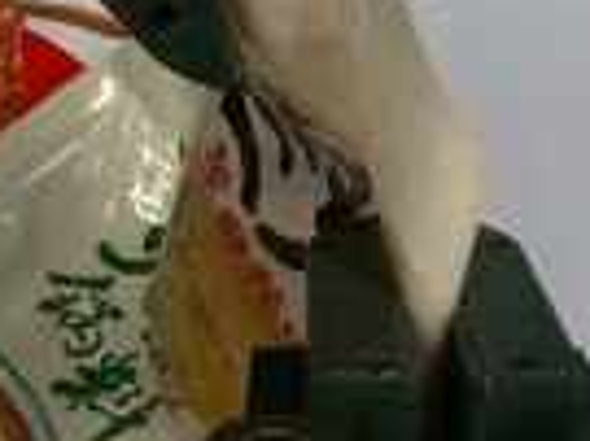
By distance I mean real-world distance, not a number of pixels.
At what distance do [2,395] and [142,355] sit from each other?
3.7 centimetres

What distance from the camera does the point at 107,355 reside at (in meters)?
0.246

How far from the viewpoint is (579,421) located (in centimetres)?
7.1

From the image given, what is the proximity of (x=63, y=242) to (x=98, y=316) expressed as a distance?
0.021 m

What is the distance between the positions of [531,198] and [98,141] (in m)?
0.135

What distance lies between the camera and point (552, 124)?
307 mm

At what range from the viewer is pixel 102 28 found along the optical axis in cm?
27.6

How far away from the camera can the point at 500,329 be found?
0.260 ft

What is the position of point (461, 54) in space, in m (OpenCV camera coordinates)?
(0.054, -0.054, 0.308)

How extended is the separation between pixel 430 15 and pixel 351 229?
0.226 metres

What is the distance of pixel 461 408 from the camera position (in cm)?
7.8

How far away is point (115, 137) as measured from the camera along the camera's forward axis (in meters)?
0.252

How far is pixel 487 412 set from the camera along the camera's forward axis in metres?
0.072

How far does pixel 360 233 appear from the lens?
9.7 centimetres

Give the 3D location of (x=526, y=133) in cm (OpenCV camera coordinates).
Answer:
(7.5, -2.8, 30.4)

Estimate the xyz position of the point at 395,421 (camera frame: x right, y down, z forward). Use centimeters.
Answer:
(0.8, 1.6, 7.4)
